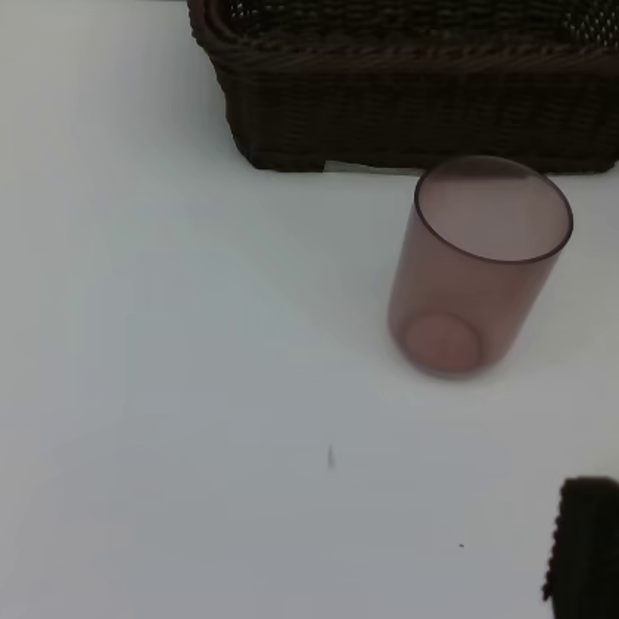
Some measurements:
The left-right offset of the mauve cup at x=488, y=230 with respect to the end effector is 0.117 m right.
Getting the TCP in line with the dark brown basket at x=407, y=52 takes 0.086 m right and 0.010 m up.
